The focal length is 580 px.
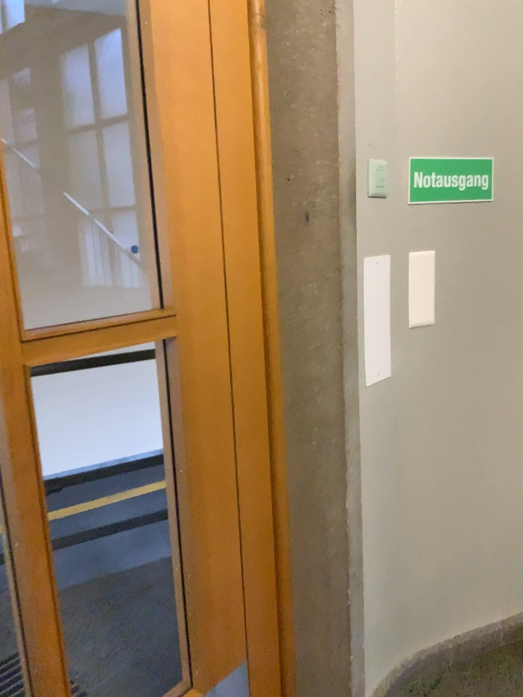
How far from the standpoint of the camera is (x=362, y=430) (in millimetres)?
1550

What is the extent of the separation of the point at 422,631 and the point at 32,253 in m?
1.62

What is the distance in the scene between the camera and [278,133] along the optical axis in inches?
51.9

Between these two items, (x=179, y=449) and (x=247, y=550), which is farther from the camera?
(x=247, y=550)

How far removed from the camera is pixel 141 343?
3.73ft

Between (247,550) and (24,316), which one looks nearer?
(24,316)

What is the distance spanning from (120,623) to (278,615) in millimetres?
862

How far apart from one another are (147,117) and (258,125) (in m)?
0.30

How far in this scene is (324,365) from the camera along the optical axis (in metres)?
1.38

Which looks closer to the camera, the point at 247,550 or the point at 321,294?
the point at 321,294

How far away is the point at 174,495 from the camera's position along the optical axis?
1.27 metres

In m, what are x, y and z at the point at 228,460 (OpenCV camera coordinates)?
(-0.07, 0.28, 1.37)

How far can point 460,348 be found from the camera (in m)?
1.72

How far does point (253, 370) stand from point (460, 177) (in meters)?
0.79

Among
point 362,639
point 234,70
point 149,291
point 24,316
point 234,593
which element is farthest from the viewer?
point 362,639

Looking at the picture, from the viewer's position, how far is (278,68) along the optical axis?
4.26 feet

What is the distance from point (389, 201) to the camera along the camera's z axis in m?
1.51

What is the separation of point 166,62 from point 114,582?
2010 millimetres

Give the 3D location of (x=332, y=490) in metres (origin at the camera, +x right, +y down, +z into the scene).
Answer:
(0.18, 0.36, 1.42)

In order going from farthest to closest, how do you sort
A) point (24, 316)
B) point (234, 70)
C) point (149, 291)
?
1. point (234, 70)
2. point (149, 291)
3. point (24, 316)

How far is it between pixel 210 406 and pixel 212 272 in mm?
300

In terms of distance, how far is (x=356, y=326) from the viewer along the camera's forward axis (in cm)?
138

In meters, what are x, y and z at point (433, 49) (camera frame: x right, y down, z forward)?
(0.45, -0.76, 1.52)
